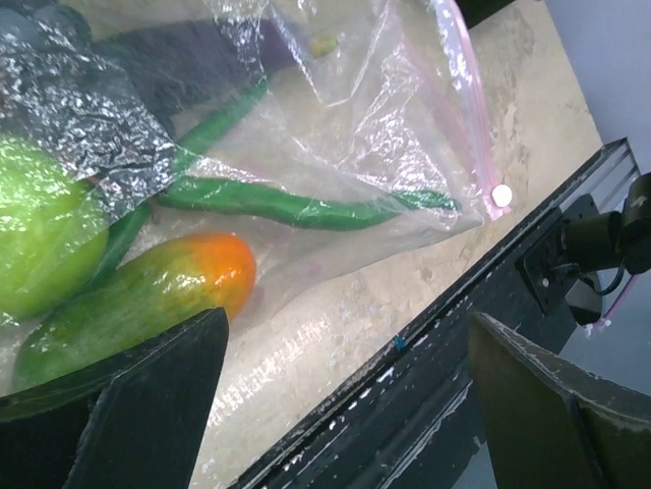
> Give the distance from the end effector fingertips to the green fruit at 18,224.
12.7 centimetres from the fingertips.
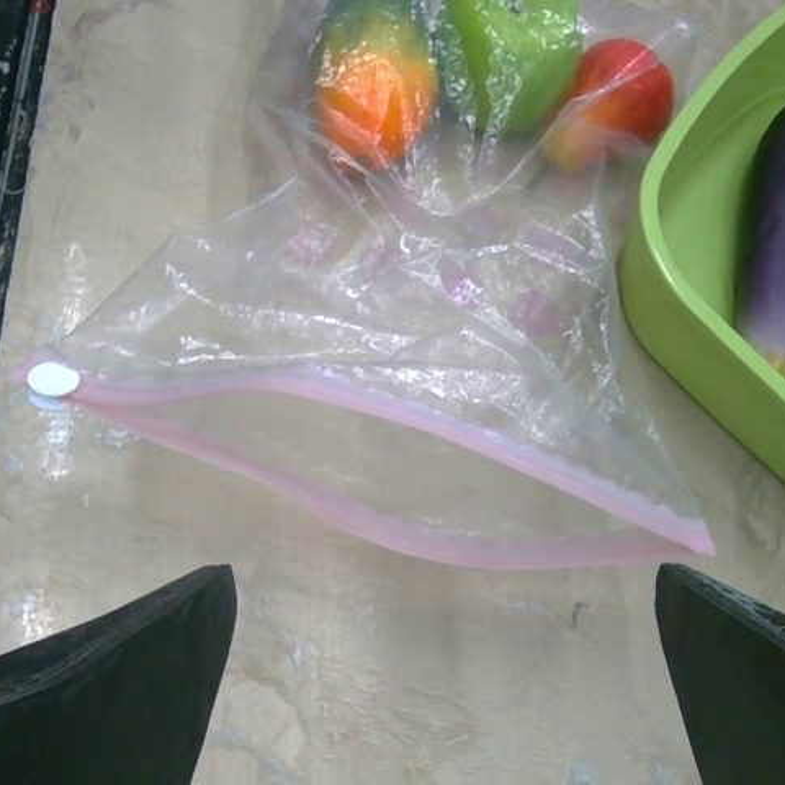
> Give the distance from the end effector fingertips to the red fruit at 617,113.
30.3 centimetres from the fingertips.
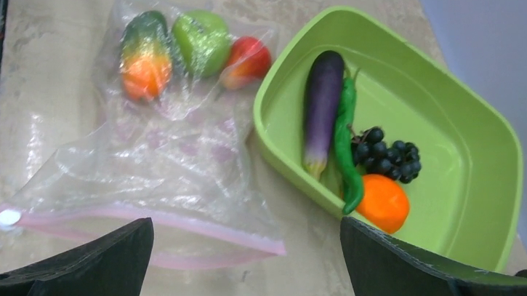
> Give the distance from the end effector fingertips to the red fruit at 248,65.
29.4 centimetres from the fingertips.
